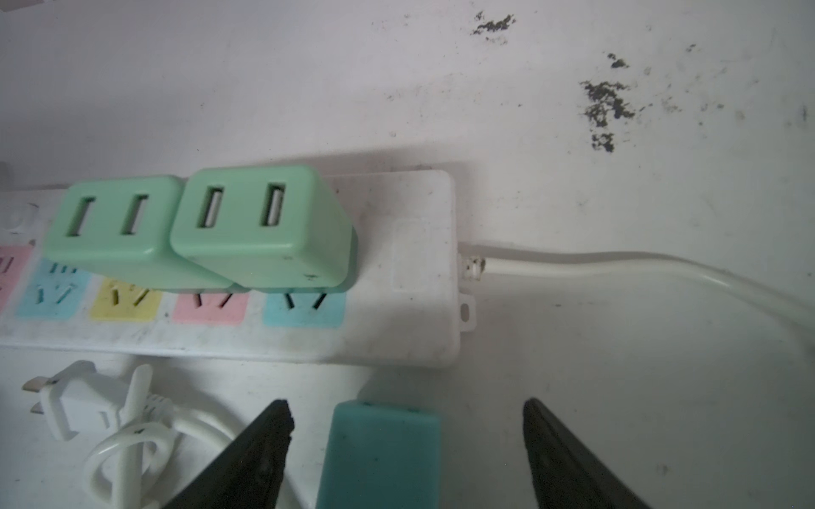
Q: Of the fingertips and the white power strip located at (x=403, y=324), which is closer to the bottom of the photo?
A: The fingertips are closer to the bottom edge than the white power strip located at (x=403, y=324).
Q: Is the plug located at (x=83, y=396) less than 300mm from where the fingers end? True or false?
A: True.
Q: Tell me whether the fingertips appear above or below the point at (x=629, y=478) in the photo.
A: The fingertips appear above the point at (x=629, y=478) in the photo.
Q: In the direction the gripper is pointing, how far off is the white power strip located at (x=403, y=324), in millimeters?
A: Around 22mm to go.
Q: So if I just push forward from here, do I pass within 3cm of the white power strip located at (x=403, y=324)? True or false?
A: True.
